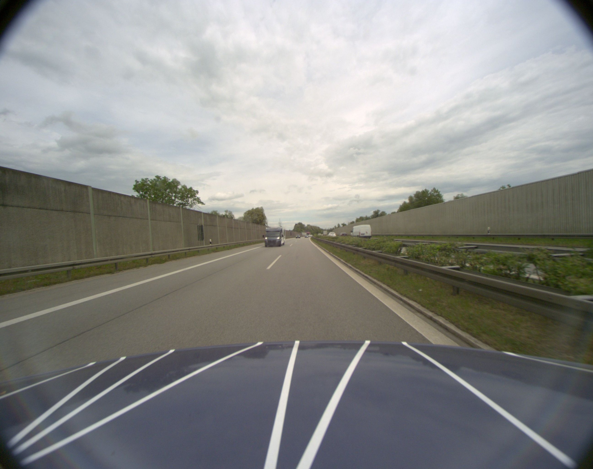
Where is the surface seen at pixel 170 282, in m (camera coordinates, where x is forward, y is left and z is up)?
(7.77, 4.75, -1.70)

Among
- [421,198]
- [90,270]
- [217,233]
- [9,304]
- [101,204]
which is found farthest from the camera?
[421,198]

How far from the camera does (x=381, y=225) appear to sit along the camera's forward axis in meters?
45.9

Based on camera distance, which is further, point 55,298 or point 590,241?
point 590,241

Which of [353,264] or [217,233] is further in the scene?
[217,233]

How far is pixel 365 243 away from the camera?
489 inches

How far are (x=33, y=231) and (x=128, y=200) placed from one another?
203 inches

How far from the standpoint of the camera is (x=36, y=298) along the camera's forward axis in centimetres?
604

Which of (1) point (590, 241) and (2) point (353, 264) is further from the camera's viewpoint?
(1) point (590, 241)

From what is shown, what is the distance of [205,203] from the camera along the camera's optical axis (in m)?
48.8

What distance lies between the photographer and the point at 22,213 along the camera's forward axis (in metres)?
7.93

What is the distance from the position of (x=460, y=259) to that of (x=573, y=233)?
16305 mm

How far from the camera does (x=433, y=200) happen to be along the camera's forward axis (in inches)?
2880

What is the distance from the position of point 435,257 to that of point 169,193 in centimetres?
4740

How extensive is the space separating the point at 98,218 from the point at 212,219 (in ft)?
45.8

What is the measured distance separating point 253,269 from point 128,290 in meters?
4.63

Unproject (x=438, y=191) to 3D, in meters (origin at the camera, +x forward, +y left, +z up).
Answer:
(70.93, -48.09, 15.43)

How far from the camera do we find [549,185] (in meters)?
14.5

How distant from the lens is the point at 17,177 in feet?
25.7

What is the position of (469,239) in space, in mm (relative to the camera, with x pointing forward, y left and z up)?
(19368, -15970, -270)

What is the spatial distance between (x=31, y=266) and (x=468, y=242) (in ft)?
91.5

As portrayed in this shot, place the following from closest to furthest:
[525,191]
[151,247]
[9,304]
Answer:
[9,304] < [151,247] < [525,191]

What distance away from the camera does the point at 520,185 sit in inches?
644
